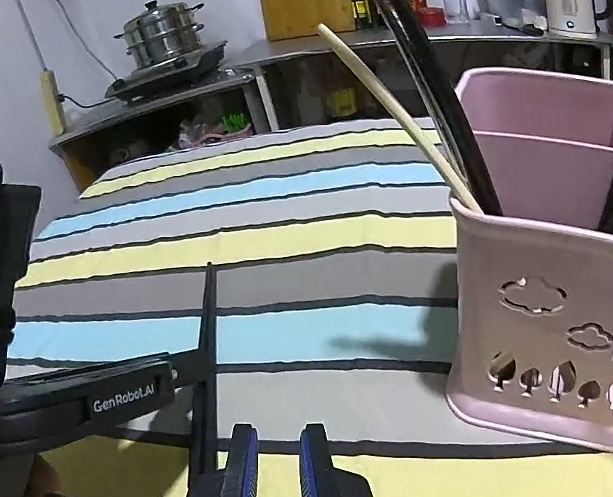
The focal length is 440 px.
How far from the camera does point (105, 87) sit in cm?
157.4

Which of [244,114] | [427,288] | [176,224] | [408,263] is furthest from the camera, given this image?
[244,114]

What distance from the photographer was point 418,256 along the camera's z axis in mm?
296

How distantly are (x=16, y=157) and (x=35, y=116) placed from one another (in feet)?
0.540

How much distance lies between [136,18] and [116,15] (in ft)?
1.276

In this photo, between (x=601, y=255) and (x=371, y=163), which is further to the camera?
(x=371, y=163)

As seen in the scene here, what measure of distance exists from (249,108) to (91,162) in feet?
2.094

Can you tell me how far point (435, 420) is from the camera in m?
0.191

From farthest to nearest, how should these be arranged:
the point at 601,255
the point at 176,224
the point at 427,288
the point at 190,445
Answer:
the point at 176,224
the point at 427,288
the point at 190,445
the point at 601,255

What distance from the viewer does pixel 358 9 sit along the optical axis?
1.351 meters

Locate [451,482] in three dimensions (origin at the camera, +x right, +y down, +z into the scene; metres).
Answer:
(0.066, 0.098, 0.163)

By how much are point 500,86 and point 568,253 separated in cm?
10.1

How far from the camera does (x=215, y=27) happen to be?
1500mm

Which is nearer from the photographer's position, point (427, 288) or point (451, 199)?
point (451, 199)

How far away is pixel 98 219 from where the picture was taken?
1.614 ft

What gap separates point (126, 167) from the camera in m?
0.643

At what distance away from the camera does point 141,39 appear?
4.047 feet

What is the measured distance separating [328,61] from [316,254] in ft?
4.173

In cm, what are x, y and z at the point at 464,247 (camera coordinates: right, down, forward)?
(5.6, -0.2, 14.8)

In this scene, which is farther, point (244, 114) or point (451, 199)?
point (244, 114)

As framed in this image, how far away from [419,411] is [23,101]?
1.481 m

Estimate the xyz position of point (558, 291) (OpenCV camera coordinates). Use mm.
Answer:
(87, 11, 132)

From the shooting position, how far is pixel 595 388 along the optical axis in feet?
0.478
